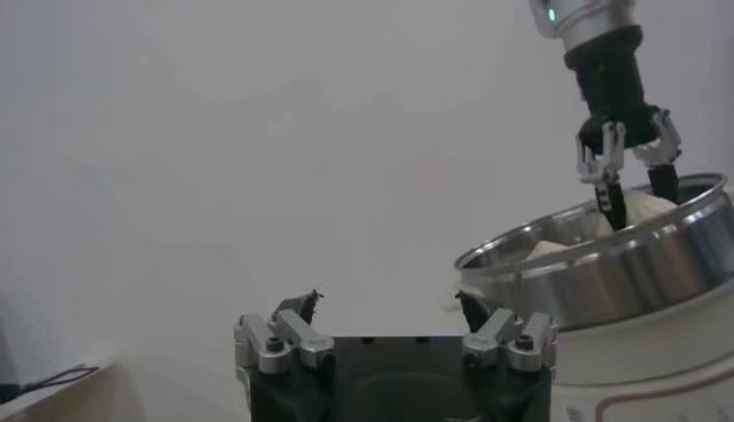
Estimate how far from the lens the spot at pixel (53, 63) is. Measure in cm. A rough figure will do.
70 cm
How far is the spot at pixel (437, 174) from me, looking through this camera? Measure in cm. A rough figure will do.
75 cm
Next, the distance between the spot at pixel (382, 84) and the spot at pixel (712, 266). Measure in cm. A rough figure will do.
59 cm
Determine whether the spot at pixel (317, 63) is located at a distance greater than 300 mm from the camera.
Yes
